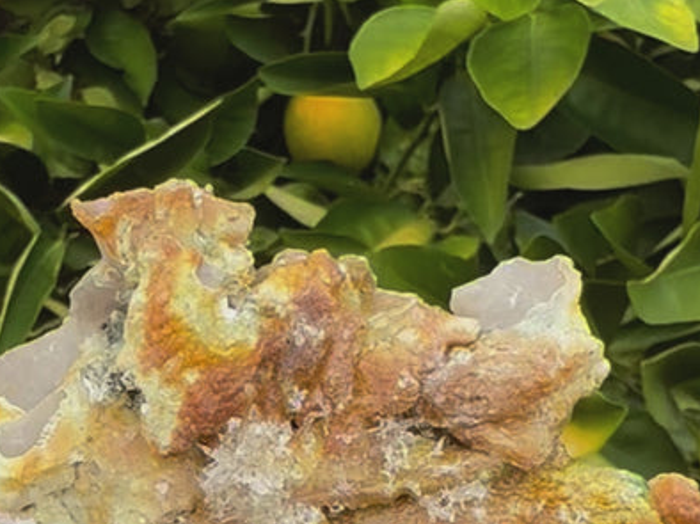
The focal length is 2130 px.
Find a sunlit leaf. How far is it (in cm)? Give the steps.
Pixel: (599, 173)
Edges: (512, 178), (684, 167)
Size in pixels = √((684 − 512)² + (178 − 167)²) = 172 px
Real size ≈ 8.9 cm
Depth = focal length × real size / size in pixels = 2130 × 8.9 / 172 = 110.2 cm
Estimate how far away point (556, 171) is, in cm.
111.0
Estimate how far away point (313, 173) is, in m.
1.141
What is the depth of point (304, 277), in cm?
79.0
